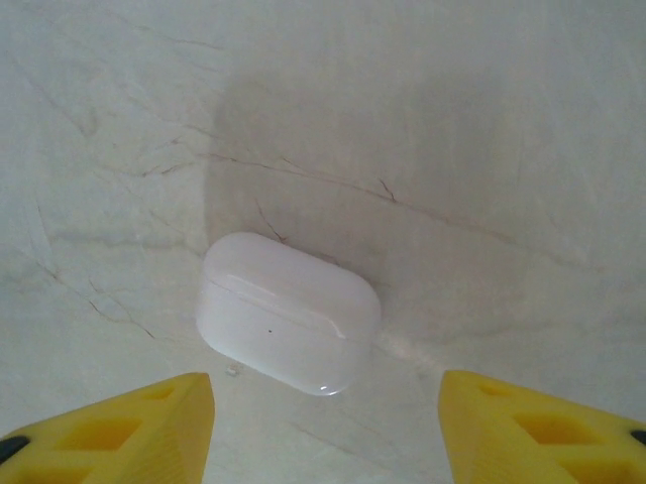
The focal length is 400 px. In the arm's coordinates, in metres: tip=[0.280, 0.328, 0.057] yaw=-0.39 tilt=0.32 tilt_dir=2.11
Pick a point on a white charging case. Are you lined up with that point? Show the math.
White charging case: pixel (284, 312)
Spot straight below the gripper: (348, 334)
Gap right in the image ≈ -0.020 m
Gap up in the image ≈ 0.007 m
Image right, in the arm's axes = (cos(yaw), sin(yaw)) = (cos(-0.39), sin(-0.39)) = (0.925, -0.380)
Image up, in the arm's axes = (-sin(yaw), cos(yaw)) = (0.380, 0.925)
Move = gap right × image right + gap up × image up = -0.020 × (0.925, -0.380) + 0.007 × (0.380, 0.925) = (-0.016, 0.014) m
Target = tip + move = (0.280, 0.328) + (-0.016, 0.014) = (0.264, 0.342) m
Length of the move = √((-0.016)² + 0.014²) = 0.021 m
Lined up (within 0.02 m)? 0.021 ≥ 0.02, so no
